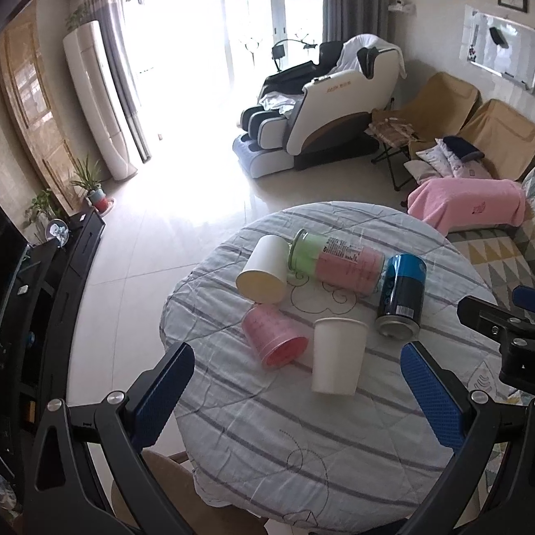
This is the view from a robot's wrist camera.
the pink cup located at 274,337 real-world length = 9 cm
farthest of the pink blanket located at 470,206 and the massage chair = the massage chair
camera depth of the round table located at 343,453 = 24 cm
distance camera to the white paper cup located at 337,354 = 27 cm
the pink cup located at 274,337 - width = 6 cm
